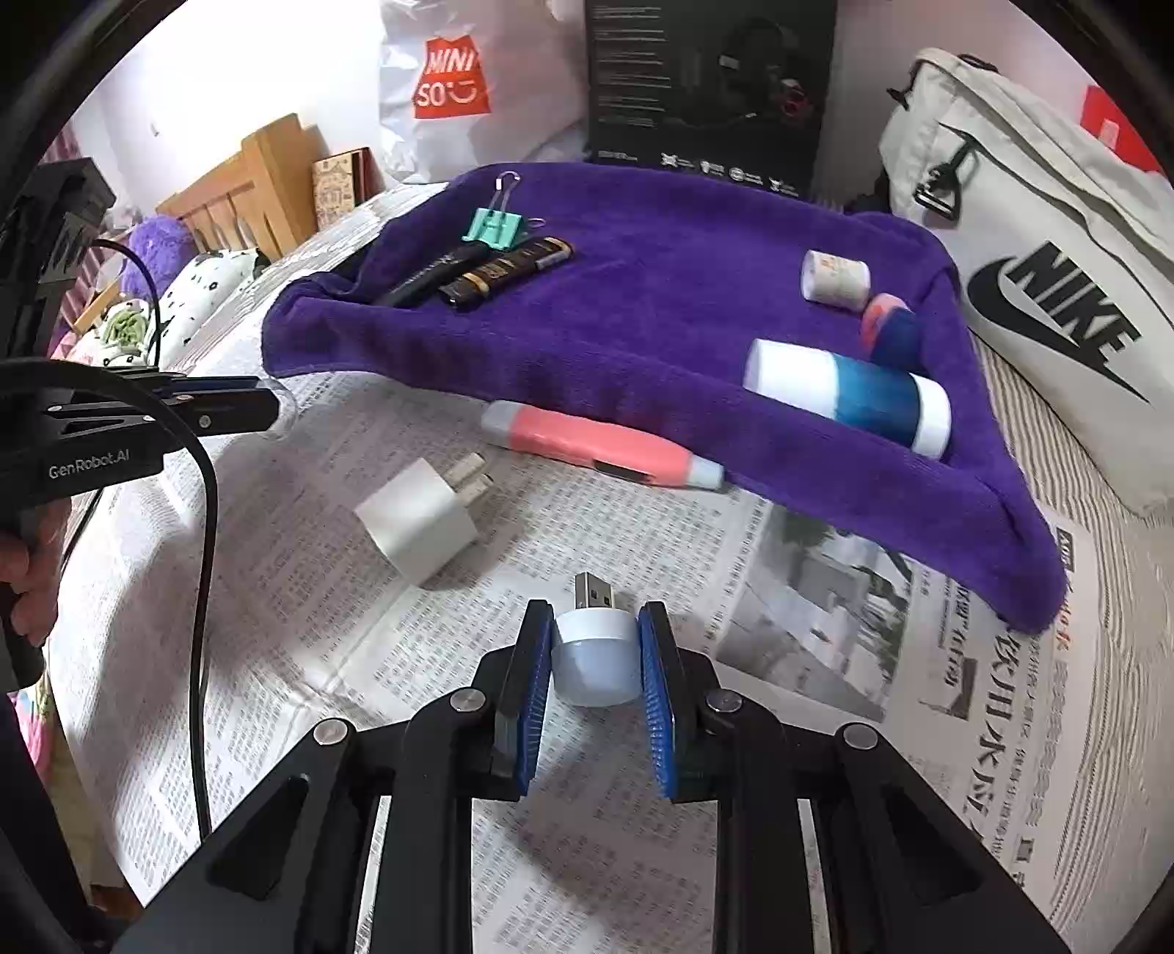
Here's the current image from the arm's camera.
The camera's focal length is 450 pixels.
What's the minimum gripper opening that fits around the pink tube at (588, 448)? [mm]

16 millimetres

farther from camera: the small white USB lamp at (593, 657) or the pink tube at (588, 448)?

the pink tube

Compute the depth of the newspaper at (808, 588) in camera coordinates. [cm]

13.5 centimetres

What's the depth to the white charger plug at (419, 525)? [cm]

12.7 centimetres

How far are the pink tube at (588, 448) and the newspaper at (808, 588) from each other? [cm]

8.8 centimetres

